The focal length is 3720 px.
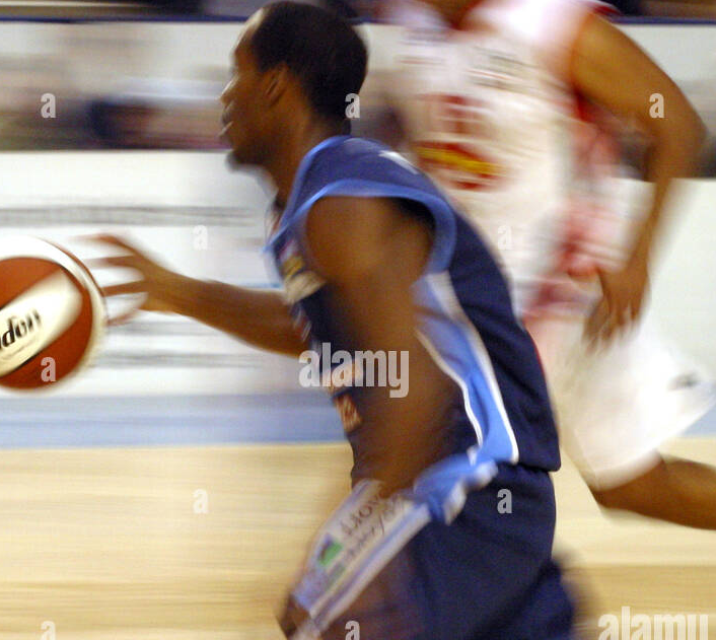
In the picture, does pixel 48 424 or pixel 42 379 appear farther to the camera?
pixel 48 424

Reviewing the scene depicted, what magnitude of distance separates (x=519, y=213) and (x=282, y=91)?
7.38 ft

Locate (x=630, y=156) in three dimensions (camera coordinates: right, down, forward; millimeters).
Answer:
(1414, -847, 19327)

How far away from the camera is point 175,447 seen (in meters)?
16.3

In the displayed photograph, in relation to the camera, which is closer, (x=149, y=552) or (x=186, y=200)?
(x=149, y=552)

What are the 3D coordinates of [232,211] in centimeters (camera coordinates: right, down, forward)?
(-62, -53, 1829)

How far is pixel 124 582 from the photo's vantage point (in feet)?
37.6

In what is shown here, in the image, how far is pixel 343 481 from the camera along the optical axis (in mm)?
7912

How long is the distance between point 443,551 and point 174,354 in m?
12.7

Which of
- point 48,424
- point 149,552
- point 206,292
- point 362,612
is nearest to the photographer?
point 362,612

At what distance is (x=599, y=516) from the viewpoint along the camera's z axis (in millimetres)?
13900

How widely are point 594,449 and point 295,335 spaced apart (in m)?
1.29

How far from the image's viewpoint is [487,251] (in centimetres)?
564

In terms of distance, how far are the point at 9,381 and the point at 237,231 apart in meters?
11.1

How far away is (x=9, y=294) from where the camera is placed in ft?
22.1

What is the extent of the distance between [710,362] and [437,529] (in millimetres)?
14035

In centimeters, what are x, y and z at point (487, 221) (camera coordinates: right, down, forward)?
(28, -21, 796)

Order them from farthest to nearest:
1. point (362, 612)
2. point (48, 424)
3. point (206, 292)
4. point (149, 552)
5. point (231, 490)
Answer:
1. point (48, 424)
2. point (231, 490)
3. point (149, 552)
4. point (206, 292)
5. point (362, 612)

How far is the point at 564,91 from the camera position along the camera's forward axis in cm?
789

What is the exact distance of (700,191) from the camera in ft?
63.7

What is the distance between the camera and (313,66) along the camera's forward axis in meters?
5.72

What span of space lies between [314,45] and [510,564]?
2.94 feet

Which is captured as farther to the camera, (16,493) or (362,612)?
(16,493)
